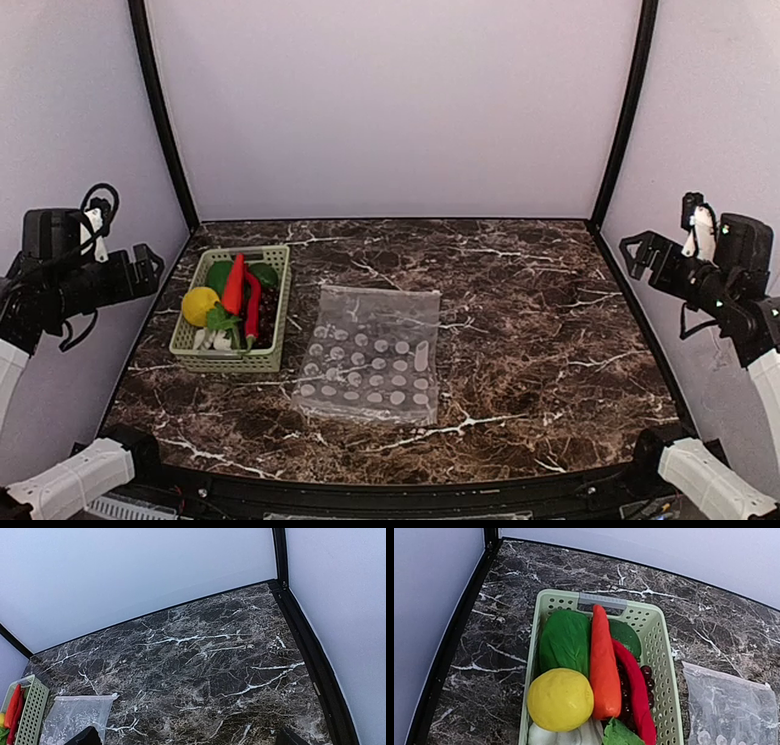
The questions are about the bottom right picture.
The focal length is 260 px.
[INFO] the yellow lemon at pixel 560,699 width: 7.5 centimetres.
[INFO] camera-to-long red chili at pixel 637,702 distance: 32.7 centimetres.
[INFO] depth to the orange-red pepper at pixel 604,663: 33.6 centimetres.
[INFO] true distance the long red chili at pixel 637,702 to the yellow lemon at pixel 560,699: 11.4 centimetres.
